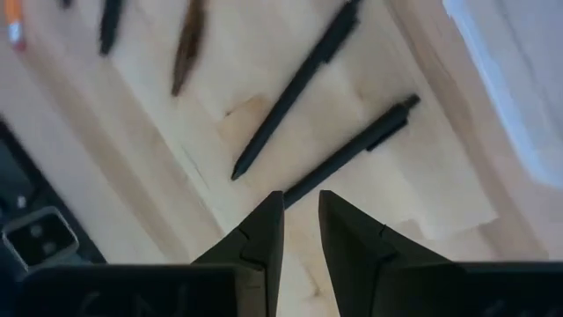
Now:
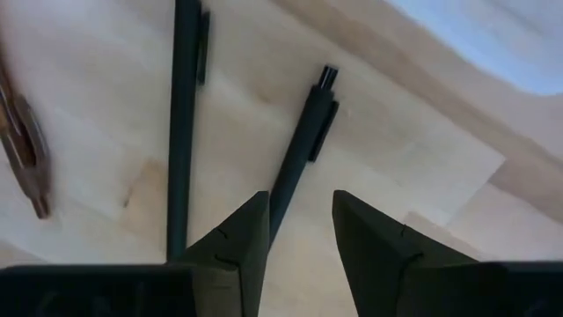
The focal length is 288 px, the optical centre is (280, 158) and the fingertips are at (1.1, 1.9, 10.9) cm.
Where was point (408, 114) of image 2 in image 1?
[448, 152]
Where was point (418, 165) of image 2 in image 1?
[435, 189]
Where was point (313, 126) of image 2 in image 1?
[382, 129]
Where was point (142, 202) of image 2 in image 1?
[238, 120]
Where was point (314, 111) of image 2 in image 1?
[389, 120]
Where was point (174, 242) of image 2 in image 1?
[245, 159]
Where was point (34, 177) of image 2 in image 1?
[184, 66]
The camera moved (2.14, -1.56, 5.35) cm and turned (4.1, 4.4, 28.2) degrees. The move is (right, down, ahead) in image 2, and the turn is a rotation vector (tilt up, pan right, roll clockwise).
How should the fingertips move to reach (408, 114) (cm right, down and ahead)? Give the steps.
Match in image 1: (448, 152)
Lens distortion: small, but the shift is too small to rely on once the turn is undone
Estimated depth ≈ 12.5 cm
Right of the camera = (x − centre x) × depth ÷ focal length = (408 − 280) × 12.5 ÷ 288 = 5.6 cm
Down from the camera = (y − centre y) × depth ÷ focal length = (114 − 158) × 12.5 ÷ 288 = -1.9 cm
From the fingertips = (right, down, depth) − fingertips = (5.6, -1.9, 12.5) − (1.1, 1.9, 10.9) = (4.5, -3.8, 1.6) cm
Would closing now pinch that exact spot? no
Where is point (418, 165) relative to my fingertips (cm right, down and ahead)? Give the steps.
Match in image 1: (435, 189)
Lens distortion: small
Without the rotation = (435, 189) rotated by (-4.1, -4.4, -28.2) degrees = (410, 138)
Disparity in y = 138 − 165 = -27 px
Pixels from centre = 138 − 158 = -20 px
Depth = (focal length × move down − pixels from centre × move ahead) ÷ disparity = (288 × (-1.56) − (-20) × 5.35) ÷ (-27) = (-449.28 − (-107)) ÷ (-27) = -342.28 ÷ (-27) = 12.7 cm
Right of the camera = (x − centre x) × depth ÷ focal length = (418 − 280) × 12.7 ÷ 288 = 6.1 cm
Down from the camera = (y − centre y) × depth ÷ focal length = (165 − 158) × 12.7 ÷ 288 = 0.3 cm
From the fingertips = (right, down, depth) − fingertips = (6.1, 0.3, 12.7) − (1.1, 1.9, 10.9) = (5.0, -1.6, 1.8) cm
Would closing now pinch that exact spot? no
